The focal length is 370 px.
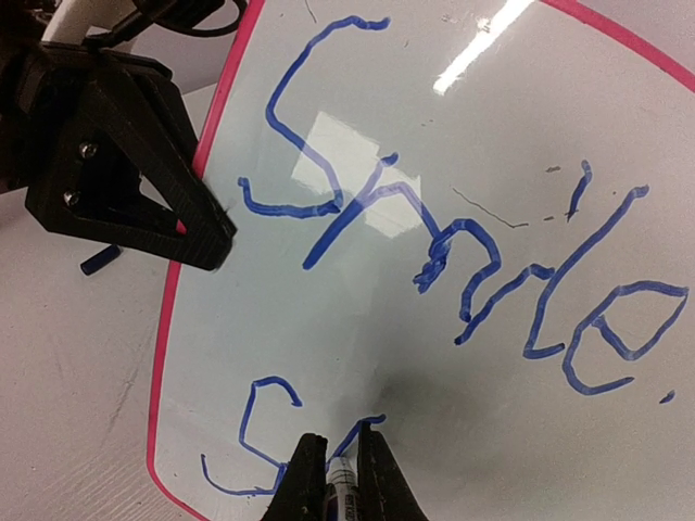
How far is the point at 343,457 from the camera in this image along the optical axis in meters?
0.145

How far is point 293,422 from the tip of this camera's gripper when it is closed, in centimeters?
6.1

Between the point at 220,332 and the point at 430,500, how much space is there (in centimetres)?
11.8

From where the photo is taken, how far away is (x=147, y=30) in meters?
0.391

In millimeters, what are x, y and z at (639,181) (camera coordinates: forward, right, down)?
(90, 95, -25)

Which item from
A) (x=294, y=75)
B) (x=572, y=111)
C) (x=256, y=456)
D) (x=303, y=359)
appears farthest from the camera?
(x=256, y=456)

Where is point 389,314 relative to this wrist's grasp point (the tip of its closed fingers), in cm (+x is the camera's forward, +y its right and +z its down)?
(3.1, 1.5, -3.3)

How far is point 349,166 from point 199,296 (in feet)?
0.266

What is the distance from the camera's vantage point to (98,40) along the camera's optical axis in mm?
114

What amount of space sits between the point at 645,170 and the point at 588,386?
0.254 feet

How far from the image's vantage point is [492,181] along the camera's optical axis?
106 millimetres

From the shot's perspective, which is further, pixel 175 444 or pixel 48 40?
pixel 175 444

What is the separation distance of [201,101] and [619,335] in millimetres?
564

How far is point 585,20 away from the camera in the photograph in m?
0.083

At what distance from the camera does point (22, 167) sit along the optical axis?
4.01 inches

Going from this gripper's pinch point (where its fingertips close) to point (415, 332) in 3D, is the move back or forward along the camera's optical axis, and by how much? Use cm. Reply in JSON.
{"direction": "forward", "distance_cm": 3.0}

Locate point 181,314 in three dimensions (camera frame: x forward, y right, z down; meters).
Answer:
(0.152, -0.068, 0.023)

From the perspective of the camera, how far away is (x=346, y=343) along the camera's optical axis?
13.2 cm

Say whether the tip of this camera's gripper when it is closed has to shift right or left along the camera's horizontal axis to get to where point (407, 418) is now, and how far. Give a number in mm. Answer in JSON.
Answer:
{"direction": "right", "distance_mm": 24}

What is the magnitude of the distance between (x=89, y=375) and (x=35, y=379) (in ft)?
0.185

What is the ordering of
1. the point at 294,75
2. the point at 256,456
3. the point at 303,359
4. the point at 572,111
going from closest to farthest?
the point at 572,111
the point at 294,75
the point at 303,359
the point at 256,456

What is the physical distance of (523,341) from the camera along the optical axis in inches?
4.47

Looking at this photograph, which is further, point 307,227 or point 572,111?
point 307,227

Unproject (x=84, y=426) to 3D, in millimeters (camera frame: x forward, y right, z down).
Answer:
(222, -196, 126)

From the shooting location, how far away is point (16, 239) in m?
0.310

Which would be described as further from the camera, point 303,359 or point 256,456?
point 256,456

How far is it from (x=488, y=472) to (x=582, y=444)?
40 millimetres
